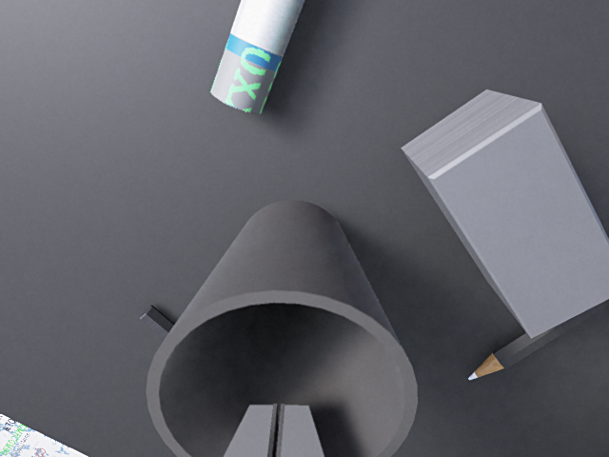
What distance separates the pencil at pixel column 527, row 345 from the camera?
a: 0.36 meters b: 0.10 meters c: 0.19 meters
c
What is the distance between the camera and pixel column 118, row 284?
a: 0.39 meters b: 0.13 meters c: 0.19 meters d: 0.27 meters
c
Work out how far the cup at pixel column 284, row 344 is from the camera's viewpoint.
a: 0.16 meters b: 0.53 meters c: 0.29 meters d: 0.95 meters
a
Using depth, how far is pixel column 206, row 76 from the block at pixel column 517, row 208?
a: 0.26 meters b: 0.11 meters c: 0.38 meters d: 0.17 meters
b
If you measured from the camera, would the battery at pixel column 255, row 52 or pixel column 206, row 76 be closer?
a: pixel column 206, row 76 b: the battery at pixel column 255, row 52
b
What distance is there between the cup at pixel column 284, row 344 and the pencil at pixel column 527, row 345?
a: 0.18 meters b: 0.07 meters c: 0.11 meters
c
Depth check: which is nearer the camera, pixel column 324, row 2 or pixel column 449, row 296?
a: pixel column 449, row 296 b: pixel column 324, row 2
b
